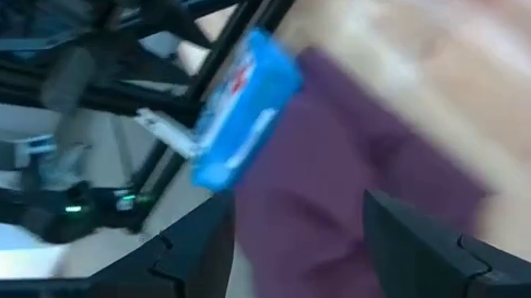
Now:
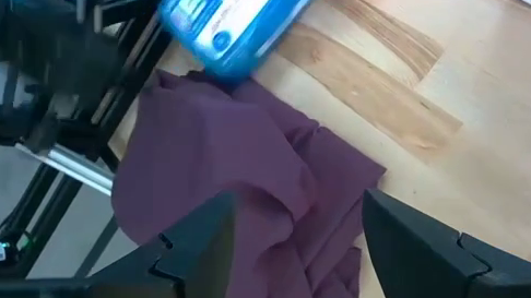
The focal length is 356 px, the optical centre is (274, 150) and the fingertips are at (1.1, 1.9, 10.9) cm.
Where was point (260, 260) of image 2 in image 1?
[314, 270]
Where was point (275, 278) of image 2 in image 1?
[337, 289]
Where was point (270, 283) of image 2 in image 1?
[331, 292]
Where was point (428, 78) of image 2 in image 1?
out of view
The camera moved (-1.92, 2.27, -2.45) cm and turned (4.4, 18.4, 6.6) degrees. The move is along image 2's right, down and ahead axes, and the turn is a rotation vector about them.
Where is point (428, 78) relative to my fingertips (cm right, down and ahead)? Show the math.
Same point in image 1: out of view, so can't triangulate
Depth ≈ 29.6 cm
Right of the camera = (x − centre x) × depth / focal length = (428 − 274) × 29.6 / 356 = 12.8 cm
Down from the camera = (y − centre y) × depth / focal length = (78 − 150) × 29.6 / 356 = -6.0 cm
Offset = (right, down, depth) − fingertips = (12.8, -6.0, 29.6) − (1.1, 1.9, 10.9) = (11.7, -7.9, 18.7) cm
Between the fingers? no
